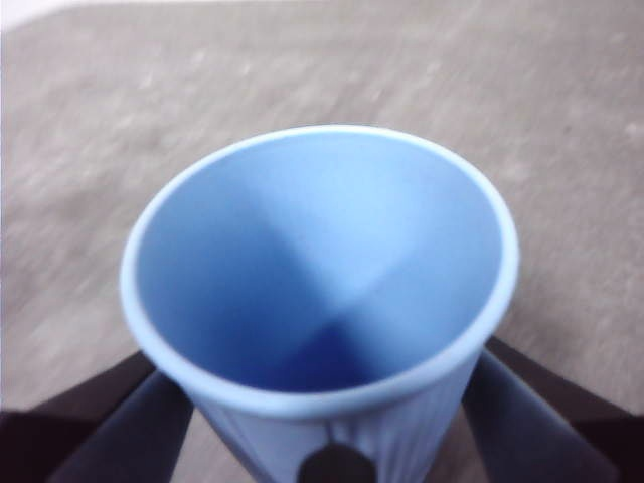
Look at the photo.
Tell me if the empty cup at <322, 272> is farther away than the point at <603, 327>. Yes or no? No.
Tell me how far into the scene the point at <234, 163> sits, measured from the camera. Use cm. 10.9 centimetres.
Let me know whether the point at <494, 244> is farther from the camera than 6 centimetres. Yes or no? Yes.
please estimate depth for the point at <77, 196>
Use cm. 31.0 centimetres.
